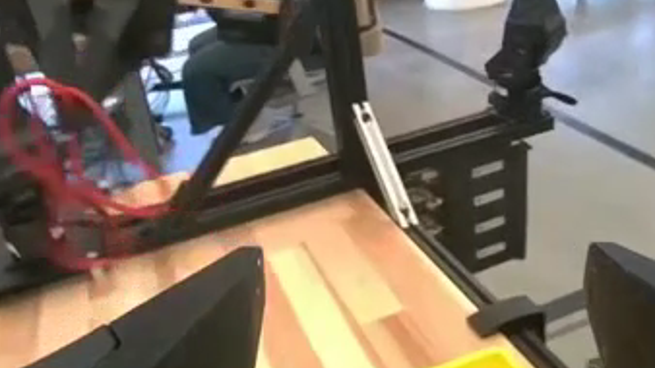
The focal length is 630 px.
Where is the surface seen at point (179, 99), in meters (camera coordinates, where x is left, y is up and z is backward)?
(0.708, 0.409, -3.081)

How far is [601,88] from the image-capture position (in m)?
3.174

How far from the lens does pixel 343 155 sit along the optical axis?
74.3cm

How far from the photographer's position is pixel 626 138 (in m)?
2.631

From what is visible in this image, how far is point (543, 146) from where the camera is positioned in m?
2.684

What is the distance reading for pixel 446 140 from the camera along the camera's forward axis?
80.1 cm

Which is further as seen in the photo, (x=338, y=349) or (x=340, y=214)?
(x=340, y=214)

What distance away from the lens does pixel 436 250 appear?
24.60 inches

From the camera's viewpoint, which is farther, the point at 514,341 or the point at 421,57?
the point at 421,57

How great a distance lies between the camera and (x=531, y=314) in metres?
0.506

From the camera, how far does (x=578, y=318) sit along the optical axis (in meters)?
1.697

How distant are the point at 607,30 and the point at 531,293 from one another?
288.2 centimetres

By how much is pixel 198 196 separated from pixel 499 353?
41.3cm

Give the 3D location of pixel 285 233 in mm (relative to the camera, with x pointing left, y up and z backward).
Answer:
(44, -54, -697)

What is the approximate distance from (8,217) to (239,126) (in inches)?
9.69

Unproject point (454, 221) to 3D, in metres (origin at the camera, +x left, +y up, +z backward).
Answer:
(-0.168, -0.050, -0.820)

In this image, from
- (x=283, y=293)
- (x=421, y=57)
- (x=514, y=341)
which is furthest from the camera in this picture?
(x=421, y=57)

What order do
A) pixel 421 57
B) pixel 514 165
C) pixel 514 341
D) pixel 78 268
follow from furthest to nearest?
pixel 421 57 > pixel 514 165 > pixel 78 268 > pixel 514 341

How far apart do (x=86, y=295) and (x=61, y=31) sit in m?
0.450

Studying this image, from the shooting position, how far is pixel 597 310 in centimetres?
10.0

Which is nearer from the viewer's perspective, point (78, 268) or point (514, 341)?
point (514, 341)

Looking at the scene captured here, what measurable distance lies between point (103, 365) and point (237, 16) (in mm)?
268

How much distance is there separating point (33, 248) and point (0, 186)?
0.081m
